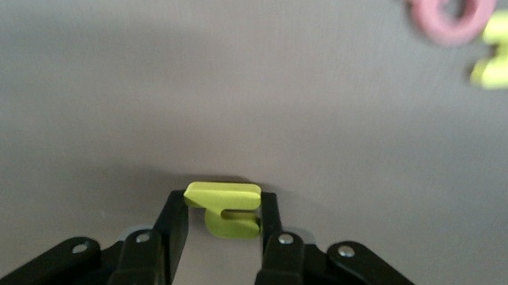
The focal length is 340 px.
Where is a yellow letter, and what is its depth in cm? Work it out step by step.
Position in the image: (503, 71)
Edge pixels: (498, 11), (498, 88)
Size in the image = 88 - 11 = 77 px
Physical size ≈ 3.6 cm
Distance = focal length × physical size / size in the image = 340 × 3.6 / 77 = 15.9 cm
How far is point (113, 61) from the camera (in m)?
0.155
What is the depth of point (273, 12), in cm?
15.3
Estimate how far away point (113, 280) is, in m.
0.088
